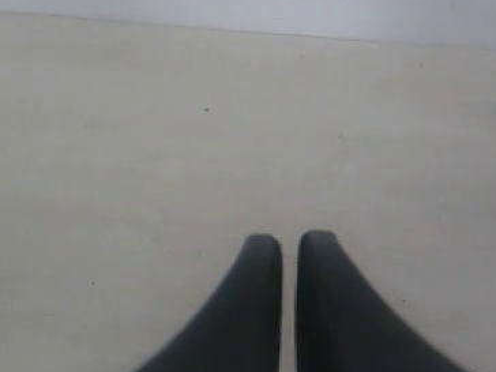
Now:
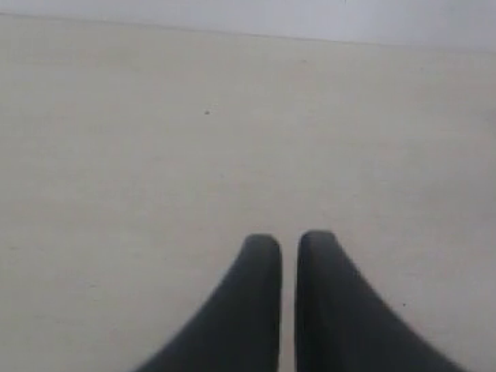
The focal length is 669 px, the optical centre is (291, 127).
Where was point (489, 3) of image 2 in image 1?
out of view
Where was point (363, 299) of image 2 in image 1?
on the gripper
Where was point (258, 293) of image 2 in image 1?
on the gripper
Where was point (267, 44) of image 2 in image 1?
[266, 41]
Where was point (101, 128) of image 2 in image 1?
[100, 126]
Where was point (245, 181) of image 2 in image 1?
[244, 179]
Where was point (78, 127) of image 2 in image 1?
[77, 125]
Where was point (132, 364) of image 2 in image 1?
[131, 361]
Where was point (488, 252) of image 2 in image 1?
[487, 249]
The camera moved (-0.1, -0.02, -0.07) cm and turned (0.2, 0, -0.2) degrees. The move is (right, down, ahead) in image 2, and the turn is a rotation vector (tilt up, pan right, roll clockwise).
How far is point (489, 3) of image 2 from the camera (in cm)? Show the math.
Match in image 1: out of view, so can't triangulate
Depth ≈ 67.5 cm
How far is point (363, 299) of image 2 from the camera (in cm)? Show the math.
Match in image 1: it moves with the camera, so can't triangulate
Depth ≈ 9.1 cm
